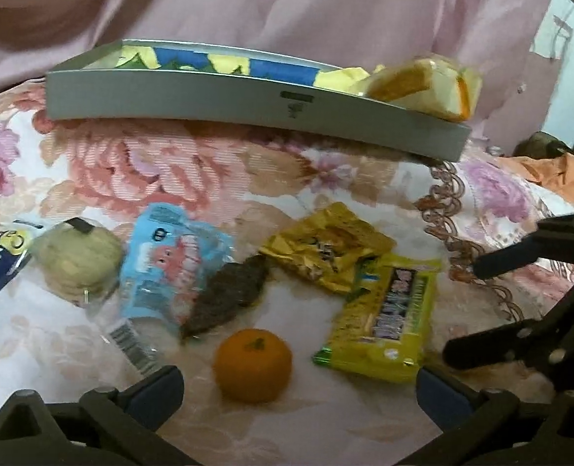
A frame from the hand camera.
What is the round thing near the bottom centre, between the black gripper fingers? A small orange or mandarin
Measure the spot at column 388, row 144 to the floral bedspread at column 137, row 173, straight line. Approximately 200 millimeters.
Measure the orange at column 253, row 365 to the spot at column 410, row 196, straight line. Approximately 229 millimeters.
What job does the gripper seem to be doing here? Picking up scattered items, perhaps to tidy them
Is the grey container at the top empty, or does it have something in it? It has things in it
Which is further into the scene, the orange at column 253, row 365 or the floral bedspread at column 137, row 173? The floral bedspread.
